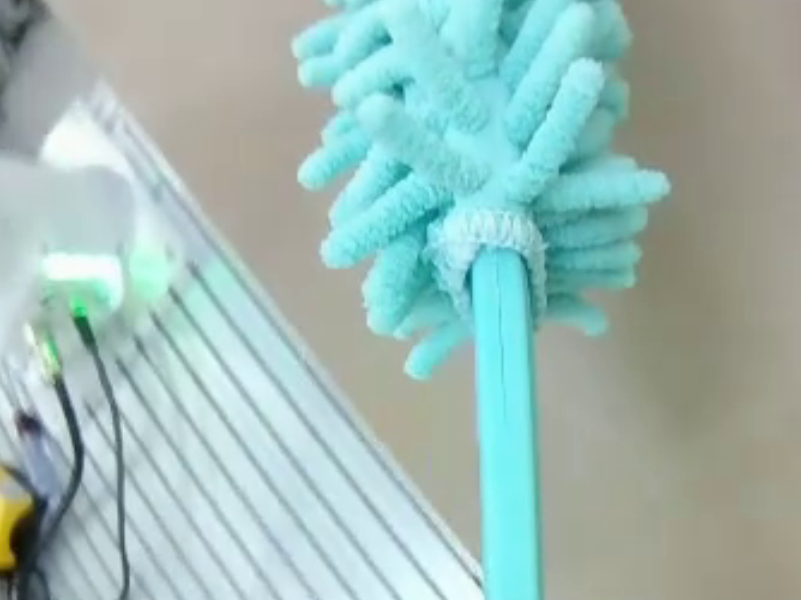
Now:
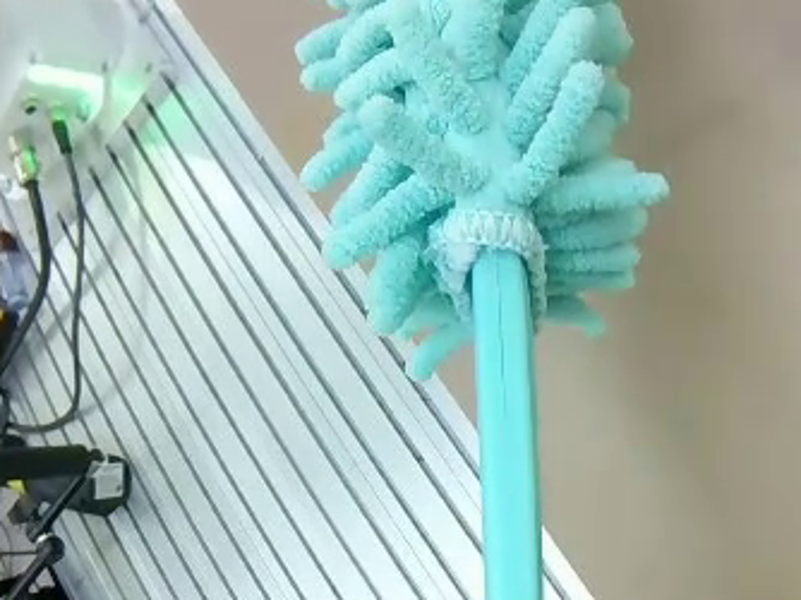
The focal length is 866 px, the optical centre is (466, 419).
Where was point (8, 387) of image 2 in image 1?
[46, 571]
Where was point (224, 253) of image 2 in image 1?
[271, 455]
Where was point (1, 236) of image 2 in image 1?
[22, 418]
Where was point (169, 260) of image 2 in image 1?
[205, 449]
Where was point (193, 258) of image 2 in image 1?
[238, 458]
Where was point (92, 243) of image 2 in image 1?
[126, 435]
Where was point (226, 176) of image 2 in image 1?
[266, 375]
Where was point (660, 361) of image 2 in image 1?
out of view
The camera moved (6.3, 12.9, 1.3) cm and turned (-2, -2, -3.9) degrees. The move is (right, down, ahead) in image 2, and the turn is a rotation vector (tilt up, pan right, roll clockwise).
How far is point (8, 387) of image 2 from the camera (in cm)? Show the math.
In image 1: (46, 571)
Lens distortion: too large to triangulate
Depth ~ 80.9 cm
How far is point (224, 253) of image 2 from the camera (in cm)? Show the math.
In image 1: (271, 455)
Lens distortion: too large to triangulate
Depth ~ 66.9 cm
